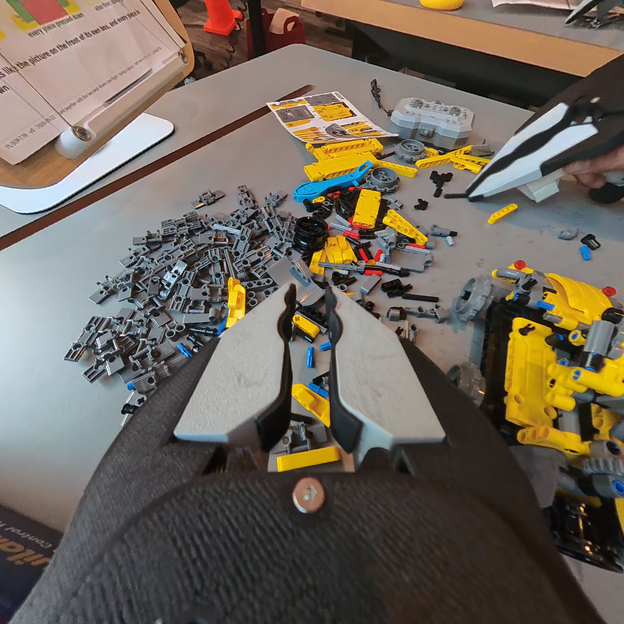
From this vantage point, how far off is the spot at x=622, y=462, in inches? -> 4.4 in
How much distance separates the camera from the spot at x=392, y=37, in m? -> 0.484 m
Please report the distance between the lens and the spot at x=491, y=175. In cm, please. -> 28.1 cm
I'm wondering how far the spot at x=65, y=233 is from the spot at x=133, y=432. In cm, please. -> 31.1 cm
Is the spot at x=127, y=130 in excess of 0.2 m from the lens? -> Yep
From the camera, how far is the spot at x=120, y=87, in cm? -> 26.2 cm
